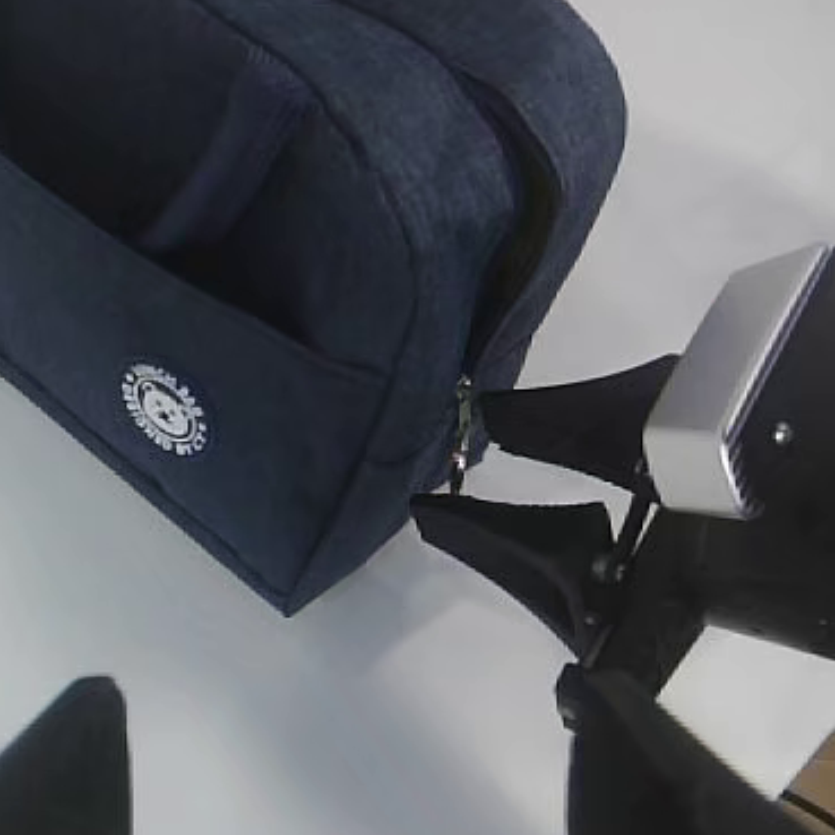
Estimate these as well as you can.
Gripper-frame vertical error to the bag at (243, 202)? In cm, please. 3.2 centimeters up
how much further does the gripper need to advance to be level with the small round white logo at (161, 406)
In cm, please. 24.0 centimeters
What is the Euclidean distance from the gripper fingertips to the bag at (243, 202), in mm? 195 millimeters
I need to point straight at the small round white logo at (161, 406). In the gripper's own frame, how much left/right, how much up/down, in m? 0.059 meters to the left, 0.040 meters down
